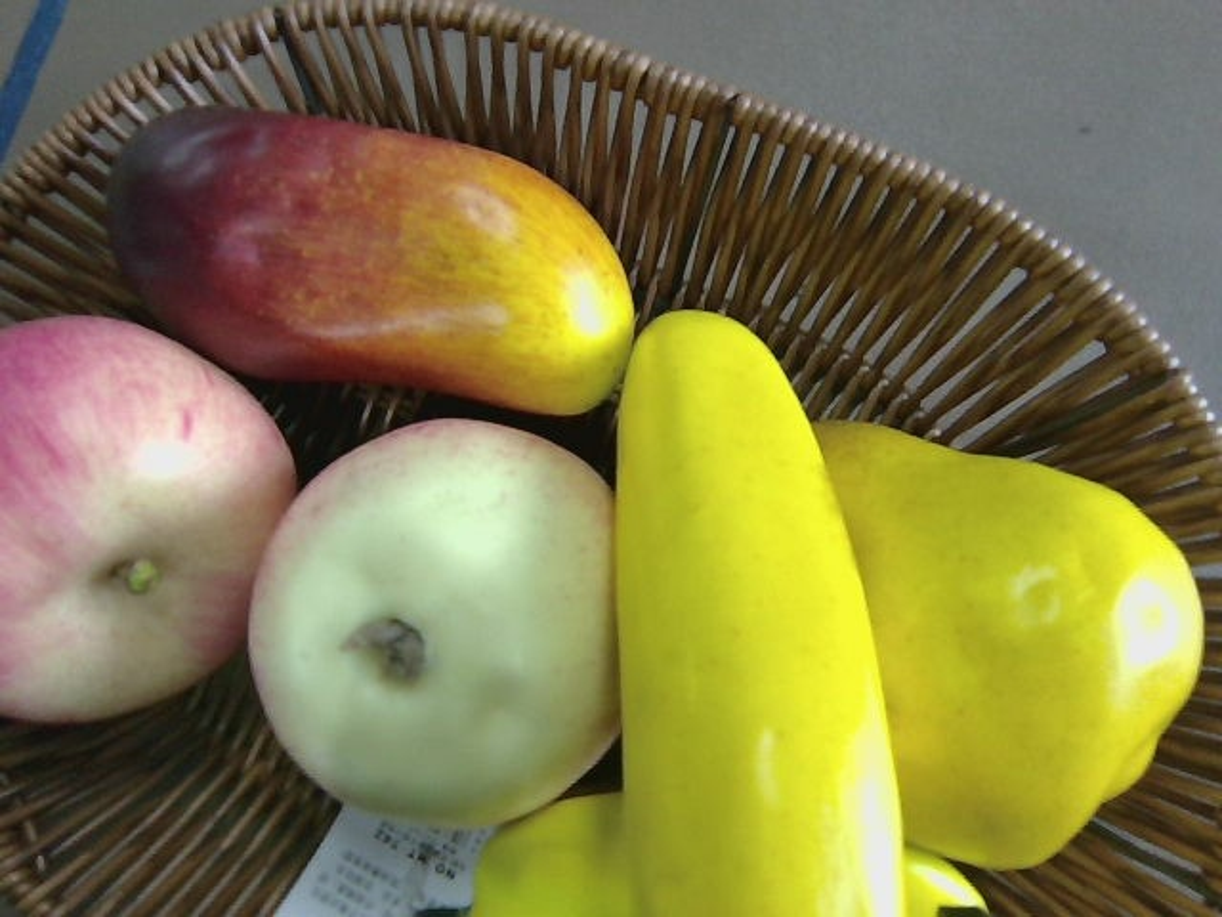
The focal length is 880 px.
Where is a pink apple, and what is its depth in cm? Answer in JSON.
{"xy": [149, 478], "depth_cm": 16.7}
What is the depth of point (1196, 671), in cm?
15.4
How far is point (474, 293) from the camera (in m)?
0.178
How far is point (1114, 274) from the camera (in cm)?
22.2
